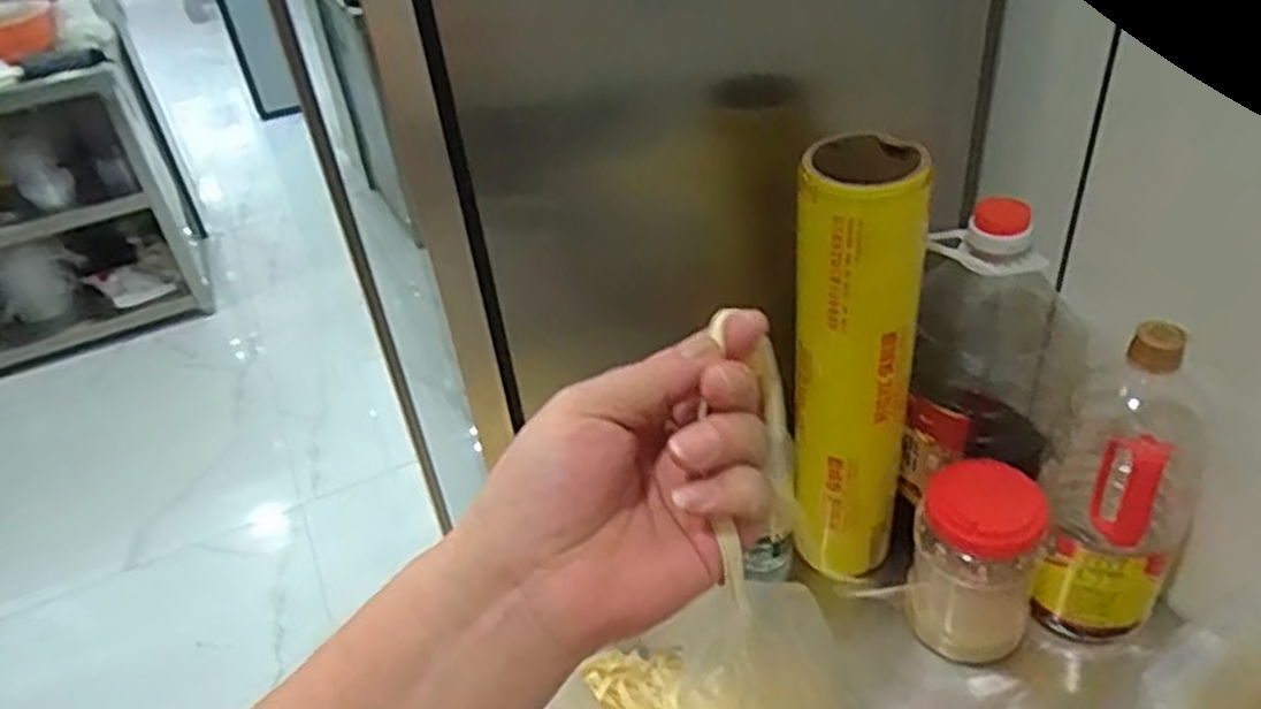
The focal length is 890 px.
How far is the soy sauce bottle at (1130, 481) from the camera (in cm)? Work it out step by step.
Endpoints: (1187, 335), (1053, 632)
Actual size ≈ 26.3 cm
Size in pixels = sqrt((1187 - 1053)^2 + (632 - 335)^2) = 326 px
Distance = focal length * actual size / size in pixels = 890 * 26.3 / 326 = 71.8 cm
